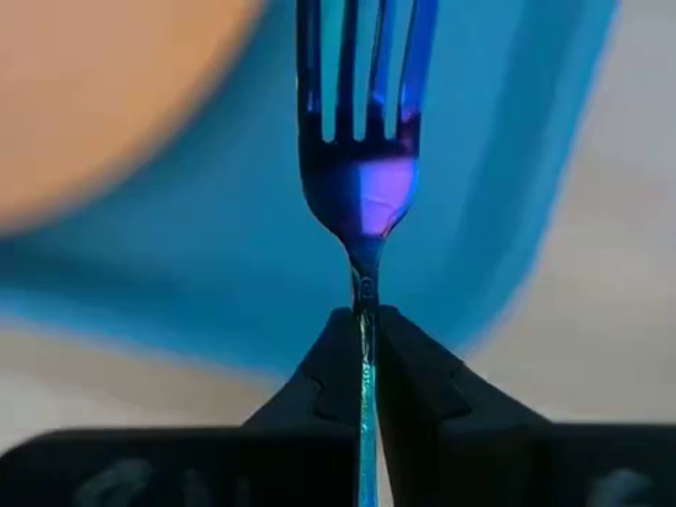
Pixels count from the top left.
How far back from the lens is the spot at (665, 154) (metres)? 0.168 m
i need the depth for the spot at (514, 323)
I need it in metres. 0.179 m
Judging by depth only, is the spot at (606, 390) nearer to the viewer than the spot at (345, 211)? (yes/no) no
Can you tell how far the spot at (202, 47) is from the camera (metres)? 0.141 m
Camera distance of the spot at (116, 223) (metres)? 0.168 m
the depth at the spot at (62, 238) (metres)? 0.168 m
